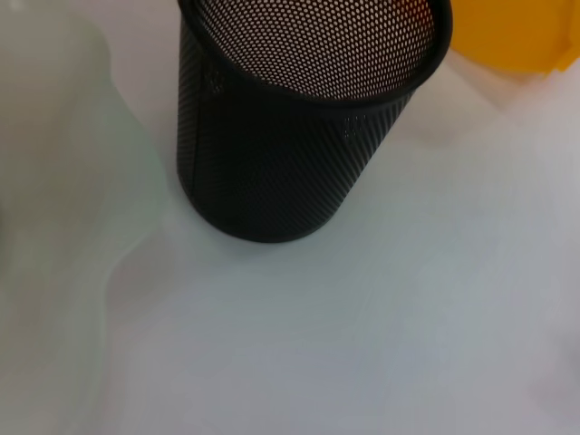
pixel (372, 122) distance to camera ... 16.5 centimetres
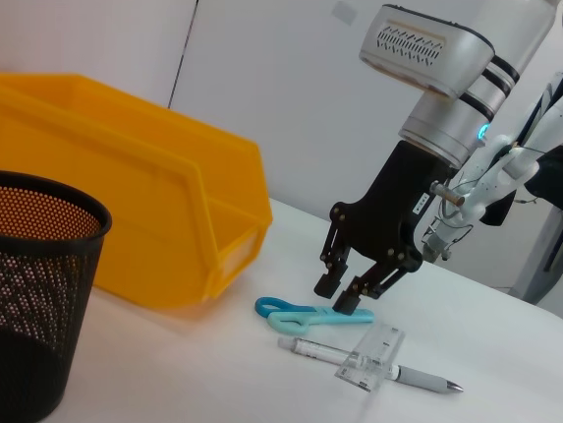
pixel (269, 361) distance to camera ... 42.2 centimetres
